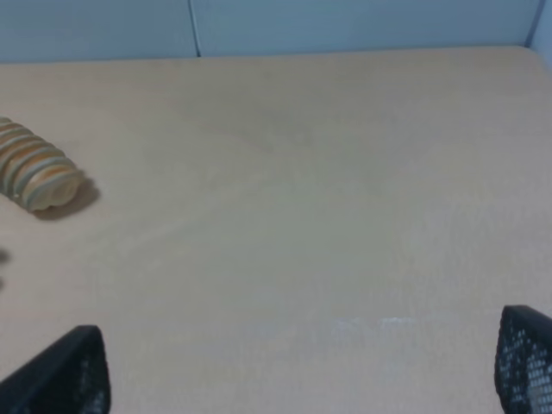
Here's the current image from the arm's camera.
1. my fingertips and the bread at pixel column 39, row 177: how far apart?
Approx. 404mm.
